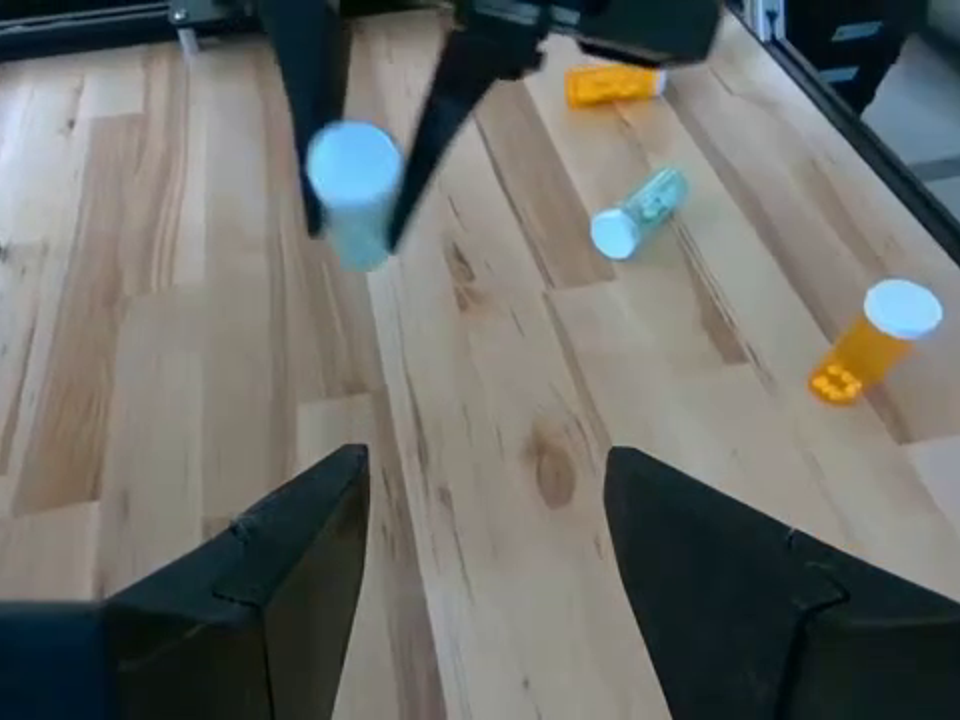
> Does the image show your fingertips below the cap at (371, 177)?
Yes.
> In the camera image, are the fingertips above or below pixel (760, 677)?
In the camera image, the fingertips are above pixel (760, 677).
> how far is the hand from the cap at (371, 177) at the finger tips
11.4 cm in a straight line.
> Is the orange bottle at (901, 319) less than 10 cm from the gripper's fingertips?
No.
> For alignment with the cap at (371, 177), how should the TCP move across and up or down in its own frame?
It's 3.1 cm to the left and 4.2 cm up.
